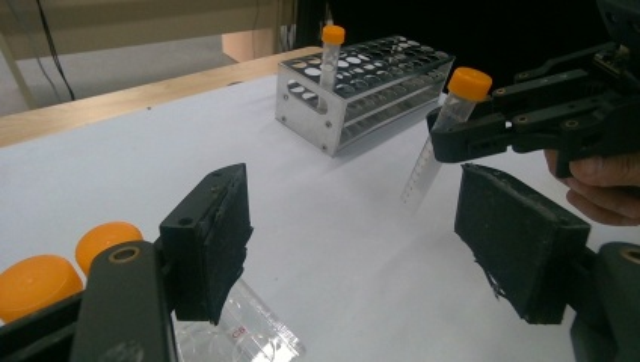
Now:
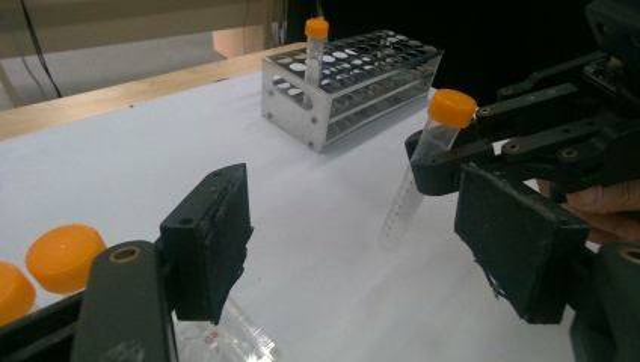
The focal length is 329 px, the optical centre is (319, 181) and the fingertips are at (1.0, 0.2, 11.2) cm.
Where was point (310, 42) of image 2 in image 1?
[325, 48]
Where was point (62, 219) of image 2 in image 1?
[81, 219]
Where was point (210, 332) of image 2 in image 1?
[237, 327]
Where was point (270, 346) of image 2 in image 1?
[295, 341]
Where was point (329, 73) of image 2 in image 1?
[342, 77]
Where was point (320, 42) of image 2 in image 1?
[336, 48]
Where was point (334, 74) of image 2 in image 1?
[348, 79]
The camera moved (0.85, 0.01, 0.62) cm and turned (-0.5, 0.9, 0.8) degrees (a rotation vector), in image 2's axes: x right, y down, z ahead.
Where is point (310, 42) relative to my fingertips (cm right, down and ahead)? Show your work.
Match in image 1: (325, 48)
Lens distortion: small
With the camera's turn undone = (325, 48) rotated by (0.5, -0.9, -0.8) degrees = (318, 45)
Disparity in x = 318 − 310 = 8 px, too small to triangulate
Depth ≈ 31.5 cm
Right of the camera = (x − centre x) × depth ÷ focal length = (310 − 319) × 31.5 ÷ 329 = -0.9 cm
Down from the camera = (y − centre y) × depth ÷ focal length = (42 − 181) × 31.5 ÷ 329 = -13.3 cm
Offset = (right, down, depth) − fingertips = (-0.9, -13.3, 31.5) − (1.0, 0.2, 11.2) = (-1.9, -13.5, 20.3) cm
Between the fingers? no
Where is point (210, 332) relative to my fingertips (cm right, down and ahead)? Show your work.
Match in image 1: (237, 327)
Lens distortion: small
With the camera's turn undone = (237, 327) rotated by (0.5, -0.9, -0.8) degrees = (234, 325)
Disparity in x = 234 − 210 = 24 px
Pixels from centre = 234 − 319 = -85 px
Depth = (focal length × move right − pixels from centre × move ahead) ÷ disparity = (329 × 0.85 − (-85) × 0.62) ÷ 24 = (279.65 − (-52.7)) ÷ 24 = 332.35 ÷ 24 = 13.8 cm
Right of the camera = (x − centre x) × depth ÷ focal length = (210 − 319) × 13.8 ÷ 329 = -4.6 cm
Down from the camera = (y − centre y) × depth ÷ focal length = (332 − 181) × 13.8 ÷ 329 = 6.3 cm
Offset = (right, down, depth) − fingertips = (-4.6, 6.3, 13.8) − (1.0, 0.2, 11.2) = (-5.6, 6.1, 2.6) cm
Between the fingers? no
